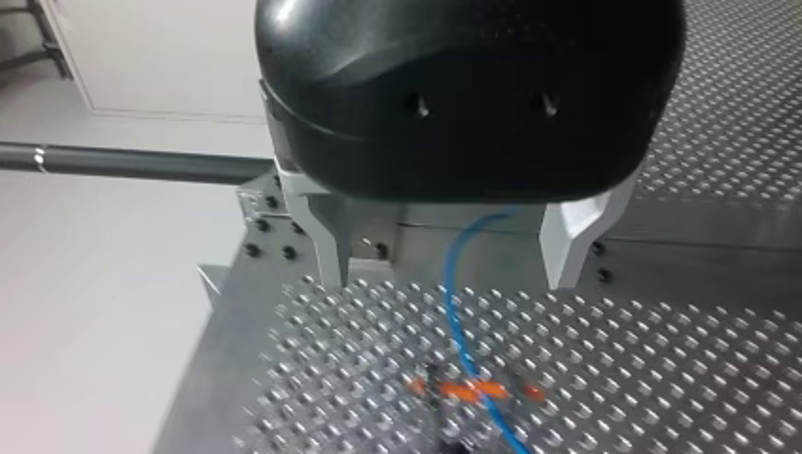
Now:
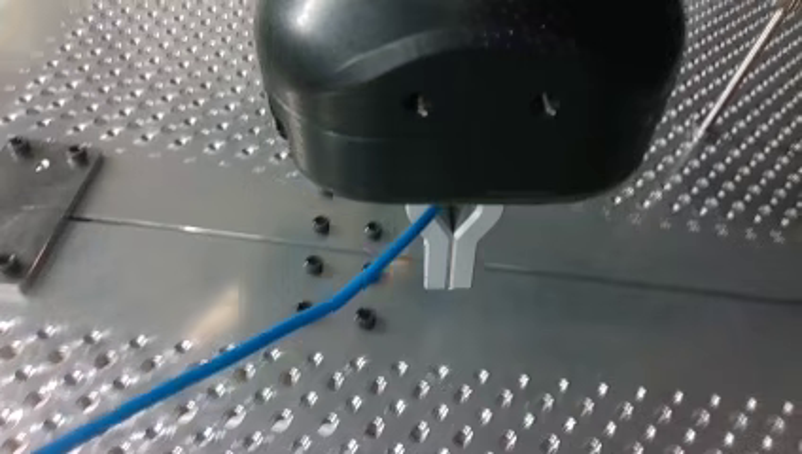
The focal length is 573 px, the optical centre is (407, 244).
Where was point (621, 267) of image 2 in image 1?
[778, 240]
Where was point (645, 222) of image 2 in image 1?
[792, 209]
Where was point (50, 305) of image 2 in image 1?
[408, 272]
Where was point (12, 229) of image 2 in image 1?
[373, 231]
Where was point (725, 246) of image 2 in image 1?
out of view
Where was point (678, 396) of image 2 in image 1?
out of view
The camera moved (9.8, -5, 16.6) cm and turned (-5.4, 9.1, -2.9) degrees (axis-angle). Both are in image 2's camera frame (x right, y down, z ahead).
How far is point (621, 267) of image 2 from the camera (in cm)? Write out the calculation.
Same point in image 1: (778, 240)
Lens distortion: small
With the camera's turn undone = (778, 240) rotated by (5.4, -9.1, 2.9) degrees = (662, 203)
Shift in y = 203 - 267 = -64 px
Pixels from centre = 203 - 244 = -41 px
Depth = (focal length * move down - pixels from centre * move ahead) / shift = (573 * (-5) - (-41) * 16.6) / (-64) = (-2865 - (-680.6)) / (-64) = -2184.4 / (-64) = 34.1 cm
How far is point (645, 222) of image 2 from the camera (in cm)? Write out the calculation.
Same point in image 1: (792, 209)
Lens distortion: small
With the camera's turn undone = (792, 209) rotated by (5.4, -9.1, 2.9) degrees = (677, 176)
Shift in y = 176 - 222 = -46 px
Pixels from centre = 176 - 244 = -68 px
Depth = (focal length * move down - pixels from centre * move ahead) / shift = (573 * (-5) - (-68) * 16.6) / (-46) = (-2865 - (-1128.8)) / (-46) = -1736.2 / (-46) = 37.7 cm
